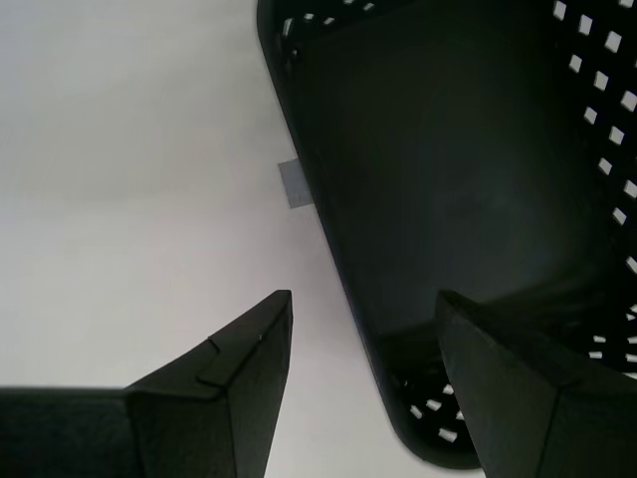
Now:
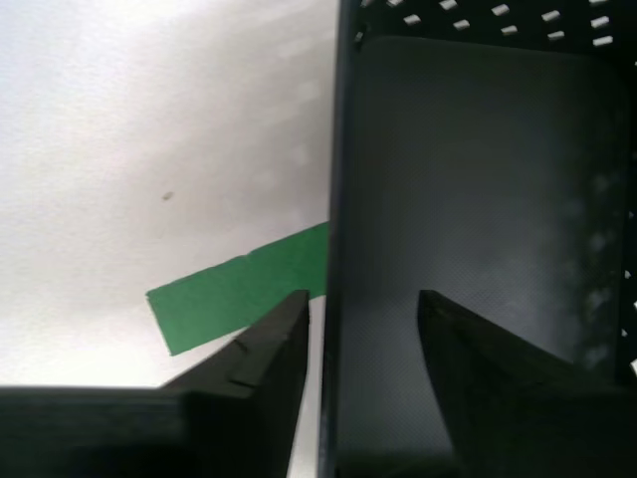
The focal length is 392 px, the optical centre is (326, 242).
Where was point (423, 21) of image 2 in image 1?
moved
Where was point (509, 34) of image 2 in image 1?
out of view
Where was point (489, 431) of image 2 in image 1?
on the gripper
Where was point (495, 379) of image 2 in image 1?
on the gripper
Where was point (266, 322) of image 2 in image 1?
on the gripper
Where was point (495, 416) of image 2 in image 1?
on the gripper
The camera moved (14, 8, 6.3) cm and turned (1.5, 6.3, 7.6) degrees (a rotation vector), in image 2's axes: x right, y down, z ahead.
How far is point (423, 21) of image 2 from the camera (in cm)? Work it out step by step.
Same point in image 1: it moved, so can't triangulate
Depth by eye ≈ 14.1 cm
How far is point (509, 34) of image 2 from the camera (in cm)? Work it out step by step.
Same point in image 1: out of view, so can't triangulate
Depth by eye ≈ 14.6 cm
